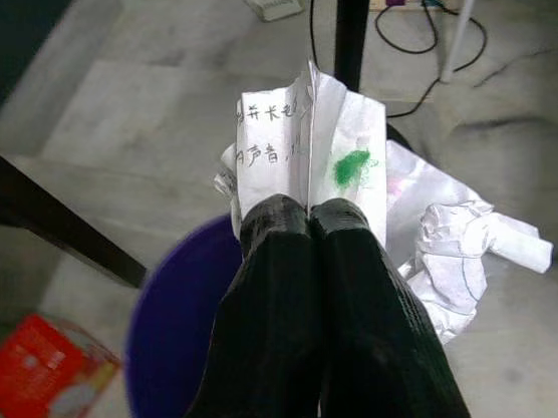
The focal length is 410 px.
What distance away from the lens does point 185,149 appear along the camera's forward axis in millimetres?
846

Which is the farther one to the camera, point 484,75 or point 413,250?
point 484,75

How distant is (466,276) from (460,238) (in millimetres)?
11

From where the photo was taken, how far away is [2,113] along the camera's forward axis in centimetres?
91.7

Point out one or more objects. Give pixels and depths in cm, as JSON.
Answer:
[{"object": "crumpled white paper", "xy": [353, 169], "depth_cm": 12.8}]

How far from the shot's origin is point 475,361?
2.098 ft

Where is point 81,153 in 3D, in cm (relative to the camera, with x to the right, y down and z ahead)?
(-42.0, -11.7, 86.1)

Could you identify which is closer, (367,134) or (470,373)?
(367,134)

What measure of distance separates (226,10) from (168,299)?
806 mm

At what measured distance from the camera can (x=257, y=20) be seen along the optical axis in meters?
0.967

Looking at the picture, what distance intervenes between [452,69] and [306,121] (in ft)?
2.766

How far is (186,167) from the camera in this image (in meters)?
0.831

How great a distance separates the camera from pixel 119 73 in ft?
3.074

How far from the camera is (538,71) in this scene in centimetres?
85.4

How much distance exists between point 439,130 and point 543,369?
44.7cm

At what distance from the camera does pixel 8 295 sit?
0.787 metres

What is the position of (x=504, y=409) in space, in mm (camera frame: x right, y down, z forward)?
(328, 292, 612)

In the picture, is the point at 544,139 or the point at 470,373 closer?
the point at 470,373
